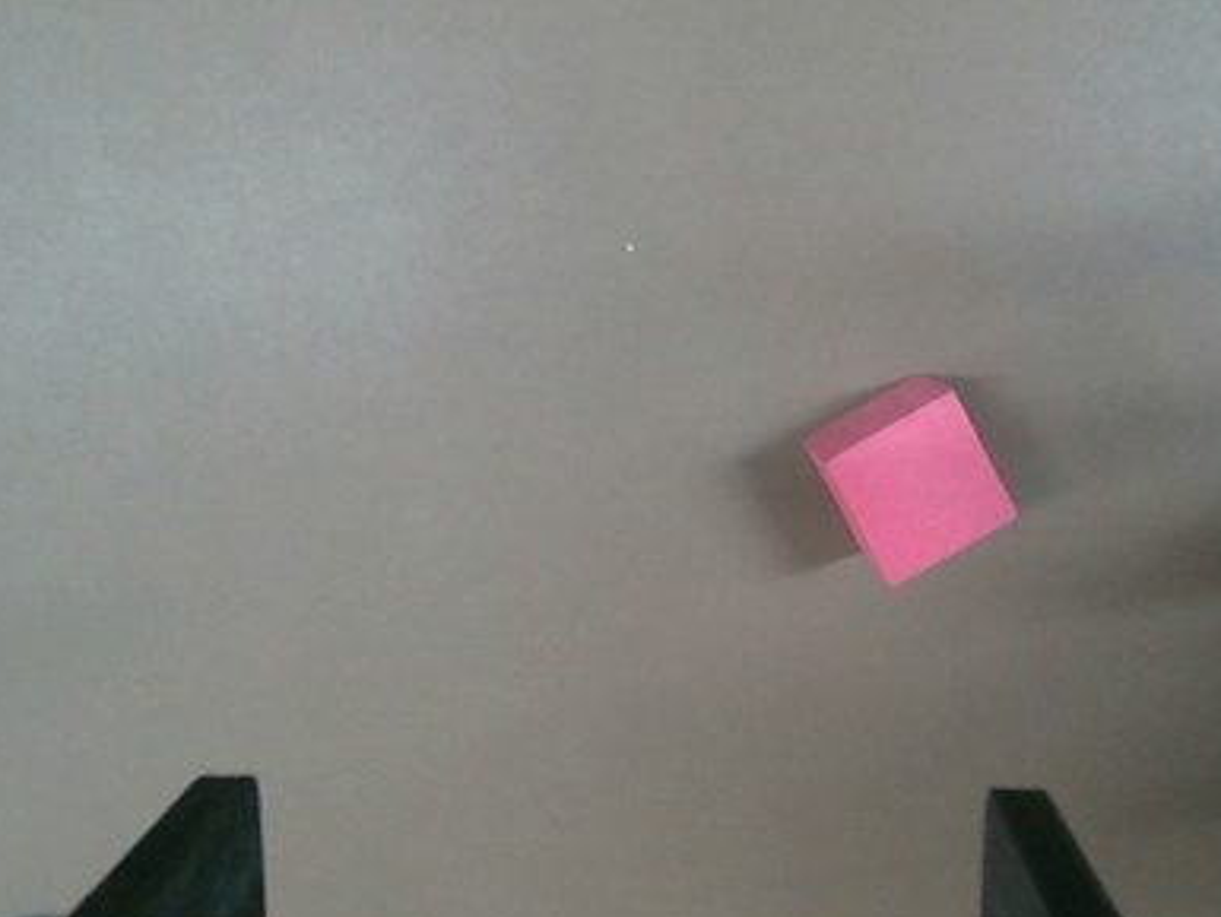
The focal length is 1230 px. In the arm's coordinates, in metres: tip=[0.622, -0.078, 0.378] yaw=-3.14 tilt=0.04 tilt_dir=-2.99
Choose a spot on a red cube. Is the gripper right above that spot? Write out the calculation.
Red cube: pixel (911, 483)
Going straight down, the gripper lands at: (645, 462)
Offset right in the picture ≈ 0.106 m
Offset up in the picture ≈ -0.003 m
Picture right, in the arm's axes = (cos(yaw), sin(yaw)) = (cos(-3.14), sin(-3.14)) = (-1.000, -0.002)
Picture up, in the arm's axes = (-sin(yaw), cos(yaw)) = (0.002, -1.000)
Move = offset right · picture right + offset up · picture up = 0.106 · (-1.000, -0.002) + (-0.003) · (0.002, -1.000) = (-0.106, 0.003) m
Target = tip + move = (0.622, -0.078) + (-0.106, 0.003) = (0.516, -0.075) m
Length of the move = √((-0.106)² + 0.003²) = 0.106 m
Lined up (within 0.02 m)? 0.106 ≥ 0.02, so no
